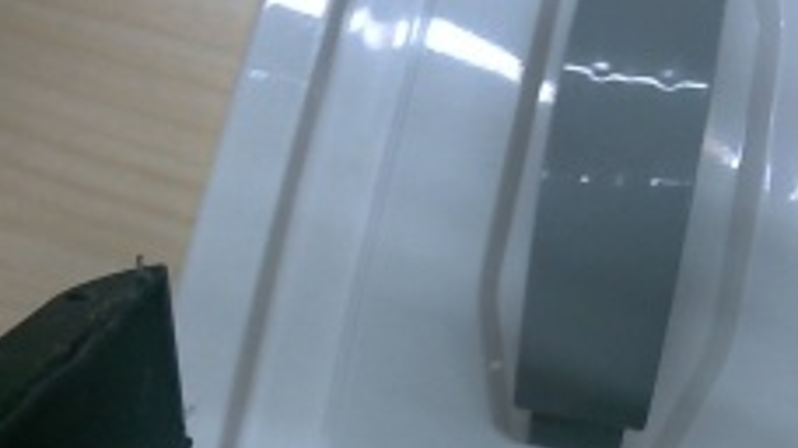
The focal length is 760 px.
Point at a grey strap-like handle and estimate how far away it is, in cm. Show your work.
Position in the image: (631, 173)
Edge pixels: (544, 161), (696, 188)
Apparent size = sqrt((696 - 544)^2 + (188 - 161)^2) = 154 px
Actual size: about 2.5 cm
Depth = focal length * actual size / apparent size = 760 * 2.5 / 154 = 12.3 cm
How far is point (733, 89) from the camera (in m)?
0.17
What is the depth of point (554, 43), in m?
0.17
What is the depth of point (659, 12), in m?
0.13
